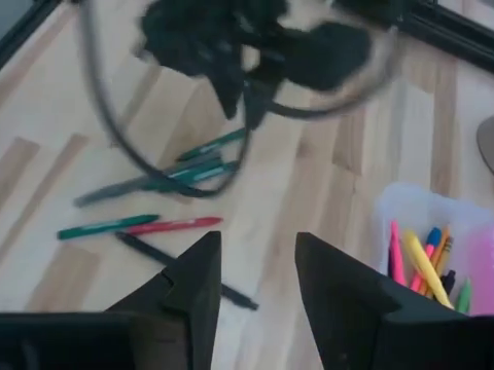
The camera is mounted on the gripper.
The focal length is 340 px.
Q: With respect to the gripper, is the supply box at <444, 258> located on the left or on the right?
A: Right.
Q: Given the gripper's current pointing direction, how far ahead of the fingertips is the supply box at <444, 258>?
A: 212mm.
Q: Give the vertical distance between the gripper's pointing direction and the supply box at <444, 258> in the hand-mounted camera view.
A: 142mm down.
